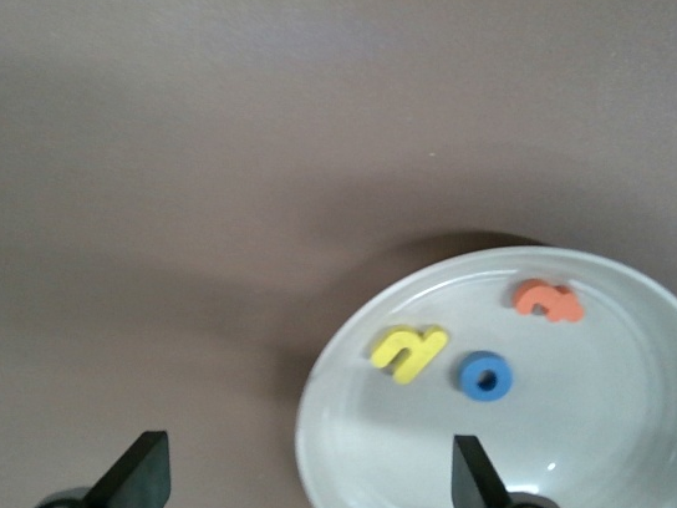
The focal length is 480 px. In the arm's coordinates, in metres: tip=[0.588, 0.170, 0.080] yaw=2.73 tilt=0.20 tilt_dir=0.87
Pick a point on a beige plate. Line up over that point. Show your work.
Beige plate: pixel (644, 492)
Where the gripper would land: (328, 364)
Offset right in the image ≈ 0.160 m
Offset up in the image ≈ -0.079 m
Image right, in the arm's axes = (cos(yaw), sin(yaw)) = (cos(2.73), sin(2.73)) = (-0.916, 0.400)
Image up, in the arm's axes = (-sin(yaw), cos(yaw)) = (-0.400, -0.916)
Move = offset right × image right + offset up × image up = 0.160 × (-0.916, 0.400) + (-0.079) × (-0.400, -0.916) = (-0.115, 0.136) m
New position = tip + move = (0.588, 0.170) + (-0.115, 0.136) = (0.473, 0.306) m
Length of the move = √((-0.115)² + 0.136²) = 0.178 m
Already lined up (within 0.02 m)? 0.178 ≥ 0.02, so no
